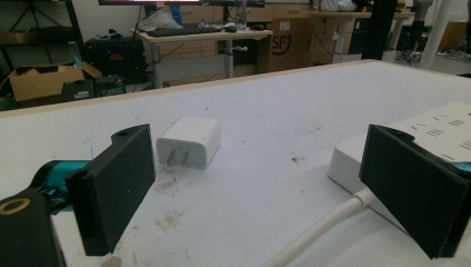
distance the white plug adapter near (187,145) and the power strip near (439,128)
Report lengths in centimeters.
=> 23.5 cm
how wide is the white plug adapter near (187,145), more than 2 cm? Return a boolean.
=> True
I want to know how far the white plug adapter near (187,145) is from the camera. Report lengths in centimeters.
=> 20.6 cm
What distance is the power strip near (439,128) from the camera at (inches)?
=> 8.9 in
